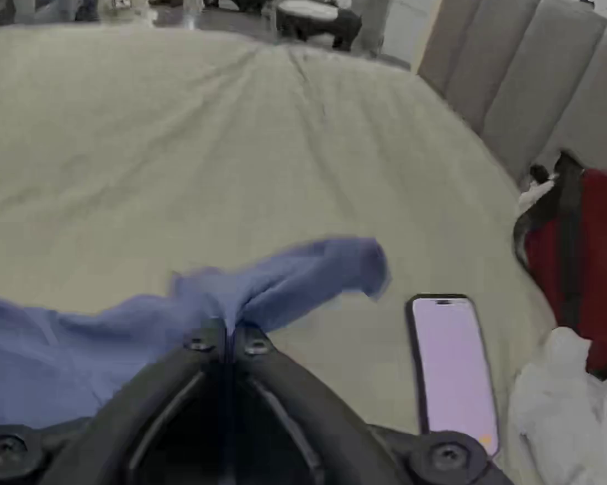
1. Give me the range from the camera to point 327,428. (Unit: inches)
around 2.5 in
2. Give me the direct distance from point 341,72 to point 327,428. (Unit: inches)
around 27.0 in
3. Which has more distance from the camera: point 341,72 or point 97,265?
point 341,72
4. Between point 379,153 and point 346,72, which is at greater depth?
point 346,72
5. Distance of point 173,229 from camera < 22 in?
yes
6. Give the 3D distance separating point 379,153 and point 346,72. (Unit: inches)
around 12.3 in
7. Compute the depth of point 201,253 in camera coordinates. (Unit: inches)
around 10.1 in
